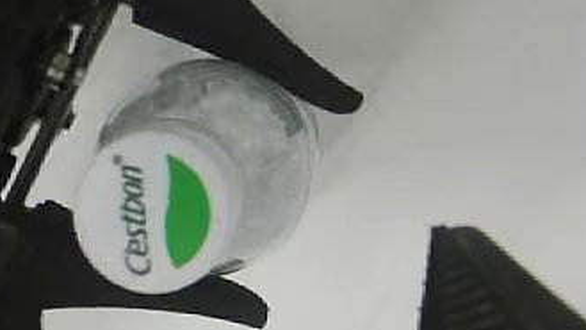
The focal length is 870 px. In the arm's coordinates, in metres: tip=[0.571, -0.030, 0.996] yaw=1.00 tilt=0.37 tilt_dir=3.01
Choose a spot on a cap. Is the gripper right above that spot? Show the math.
Cap: pixel (162, 213)
Going straight down, the gripper lands at: (295, 165)
Offset right in the picture ≈ -0.019 m
Offset up in the picture ≈ 0.002 m
Picture right, in the arm's axes = (cos(yaw), sin(yaw)) = (cos(1.00), sin(1.00)) = (0.540, 0.841)
Picture up, in the arm's axes = (-sin(yaw), cos(yaw)) = (-0.841, 0.540)
Move = offset right * picture right + offset up * picture up = -0.019 * (0.540, 0.841) + 0.002 * (-0.841, 0.540) = (-0.012, -0.015) m
Target = tip + move = (0.571, -0.030) + (-0.012, -0.015) = (0.559, -0.045) m
Distance to move = sqrt((-0.012)^2 + (-0.015)^2) = 0.019 m
Lined up (within 0.02 m)? 0.019 < 0.02, so yes
